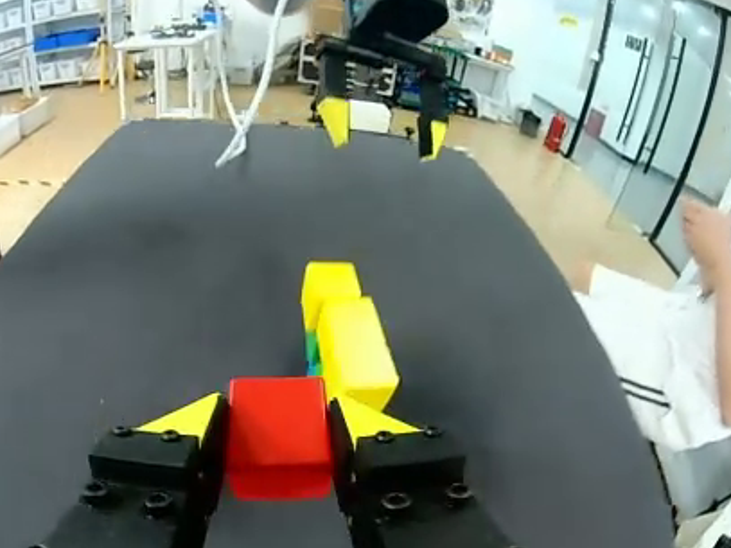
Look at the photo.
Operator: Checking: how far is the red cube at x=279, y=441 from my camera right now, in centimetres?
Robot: 9.4 centimetres
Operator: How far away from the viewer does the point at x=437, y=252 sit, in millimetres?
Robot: 441 millimetres
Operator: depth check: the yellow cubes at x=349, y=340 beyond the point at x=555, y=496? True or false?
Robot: False
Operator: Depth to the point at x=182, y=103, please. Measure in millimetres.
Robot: 2645 millimetres
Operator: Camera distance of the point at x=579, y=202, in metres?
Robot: 2.955 metres
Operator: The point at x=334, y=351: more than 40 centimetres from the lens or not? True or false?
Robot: False
